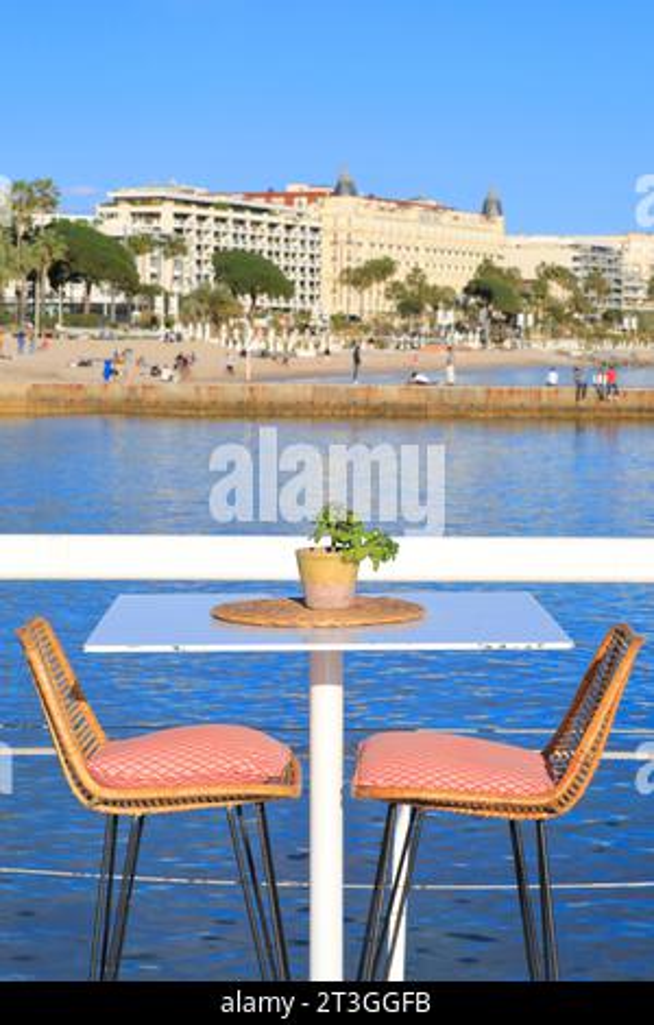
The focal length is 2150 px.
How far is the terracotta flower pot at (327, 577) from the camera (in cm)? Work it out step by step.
Endpoints: (325, 546), (325, 609)
Physical size ≈ 13.2 cm
Apparent size = 609 - 546 = 63 px
Distance = focal length · physical size / apparent size = 2150 · 13.2 / 63 = 450.5 cm
